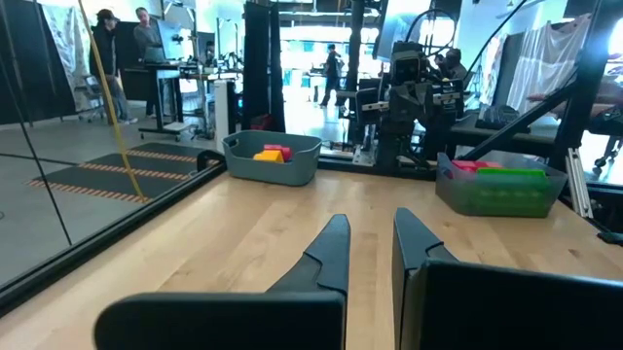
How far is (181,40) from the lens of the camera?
144.60 inches

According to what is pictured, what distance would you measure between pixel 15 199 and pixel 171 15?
247.4cm

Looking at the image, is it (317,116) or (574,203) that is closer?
(574,203)

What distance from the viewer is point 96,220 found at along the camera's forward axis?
7.013 feet

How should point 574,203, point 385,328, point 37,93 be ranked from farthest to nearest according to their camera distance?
point 37,93, point 574,203, point 385,328

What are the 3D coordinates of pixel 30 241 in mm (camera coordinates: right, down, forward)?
(-1703, 377, 1876)

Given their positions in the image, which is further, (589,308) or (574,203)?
(574,203)

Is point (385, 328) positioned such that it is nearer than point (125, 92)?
Yes

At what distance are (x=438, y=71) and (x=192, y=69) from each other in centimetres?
375.0

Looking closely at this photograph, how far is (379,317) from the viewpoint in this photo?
30.2 cm

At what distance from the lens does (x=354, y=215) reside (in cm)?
50.9

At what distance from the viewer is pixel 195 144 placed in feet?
12.77

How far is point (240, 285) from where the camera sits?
1.108ft

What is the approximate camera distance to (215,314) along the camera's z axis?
0.122 ft

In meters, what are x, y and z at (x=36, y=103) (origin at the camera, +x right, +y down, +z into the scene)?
(-3.367, -0.916, 3.786)

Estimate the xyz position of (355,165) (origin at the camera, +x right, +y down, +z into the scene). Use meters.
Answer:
(0.096, -0.030, 0.728)

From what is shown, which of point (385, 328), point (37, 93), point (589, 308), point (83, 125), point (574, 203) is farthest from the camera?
point (83, 125)

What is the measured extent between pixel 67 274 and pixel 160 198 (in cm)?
18.5

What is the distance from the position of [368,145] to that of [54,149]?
12.999 ft

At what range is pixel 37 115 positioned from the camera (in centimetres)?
380.4

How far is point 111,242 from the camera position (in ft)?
1.34

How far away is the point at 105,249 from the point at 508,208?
617mm

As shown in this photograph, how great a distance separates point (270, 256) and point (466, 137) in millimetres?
861
